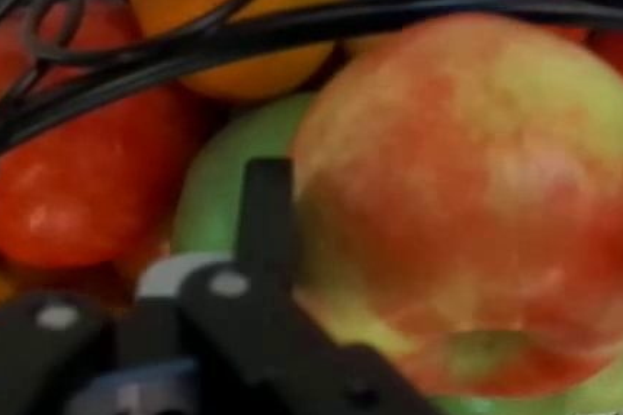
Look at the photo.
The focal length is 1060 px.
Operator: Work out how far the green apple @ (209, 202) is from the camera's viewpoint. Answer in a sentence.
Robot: That's 24.6 cm.
